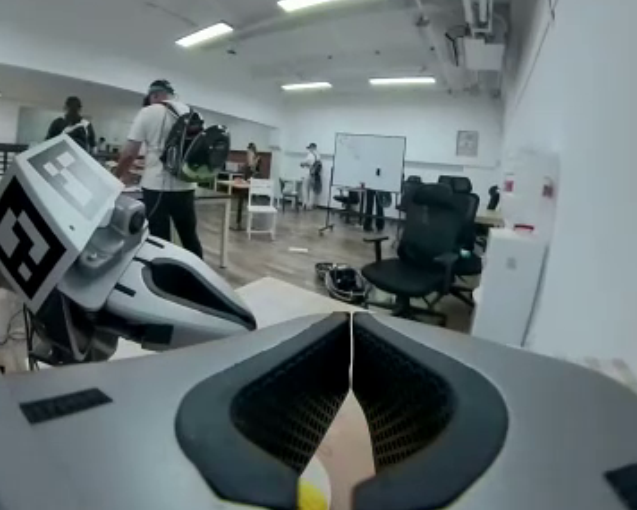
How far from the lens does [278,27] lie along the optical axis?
3252 millimetres

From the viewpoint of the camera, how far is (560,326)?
0.783 metres

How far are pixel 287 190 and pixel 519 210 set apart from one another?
4.440m

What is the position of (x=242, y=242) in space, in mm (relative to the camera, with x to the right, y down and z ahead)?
(-1017, -146, 3670)

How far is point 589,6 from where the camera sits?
1.269 ft

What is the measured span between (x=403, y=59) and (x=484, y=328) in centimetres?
446.4

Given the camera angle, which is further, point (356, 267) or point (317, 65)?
point (317, 65)

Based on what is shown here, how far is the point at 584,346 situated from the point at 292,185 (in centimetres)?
498.2

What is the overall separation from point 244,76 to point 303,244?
11.861ft

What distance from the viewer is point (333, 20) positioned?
9.452 feet

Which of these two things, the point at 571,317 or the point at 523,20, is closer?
the point at 571,317

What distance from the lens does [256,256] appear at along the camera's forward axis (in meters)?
3.232

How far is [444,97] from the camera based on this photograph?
4.010 meters

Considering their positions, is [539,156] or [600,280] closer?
[600,280]

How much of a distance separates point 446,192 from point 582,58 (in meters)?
1.217

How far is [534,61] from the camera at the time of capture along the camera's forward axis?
1327 millimetres

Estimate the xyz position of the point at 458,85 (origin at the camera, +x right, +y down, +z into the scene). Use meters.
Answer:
(2.511, -2.967, 3.770)

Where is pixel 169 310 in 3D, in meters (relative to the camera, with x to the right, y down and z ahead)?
(-0.101, 0.041, 0.183)

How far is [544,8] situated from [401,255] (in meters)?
2.048

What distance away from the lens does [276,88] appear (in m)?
4.869

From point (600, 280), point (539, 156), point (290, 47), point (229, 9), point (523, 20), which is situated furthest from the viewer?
point (290, 47)

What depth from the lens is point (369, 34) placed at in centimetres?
313.2

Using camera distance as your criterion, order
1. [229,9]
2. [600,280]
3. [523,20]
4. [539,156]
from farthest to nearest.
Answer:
[229,9]
[523,20]
[539,156]
[600,280]
